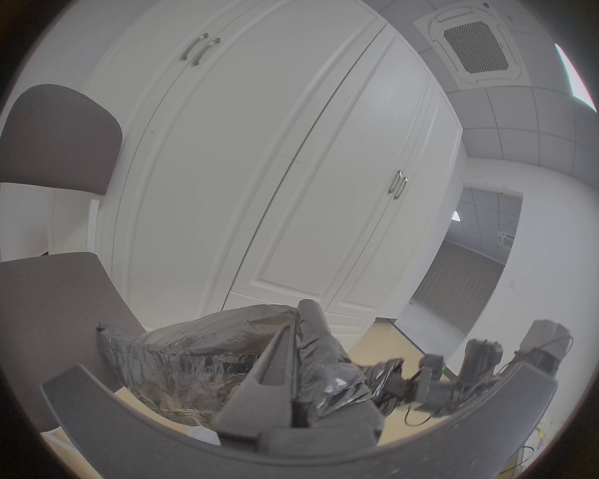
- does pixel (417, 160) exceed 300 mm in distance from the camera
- yes
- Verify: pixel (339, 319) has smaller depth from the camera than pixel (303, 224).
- no
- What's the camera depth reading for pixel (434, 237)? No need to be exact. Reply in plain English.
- I'd estimate 1756 mm.
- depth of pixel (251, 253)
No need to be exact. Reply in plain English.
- It's about 467 mm away.
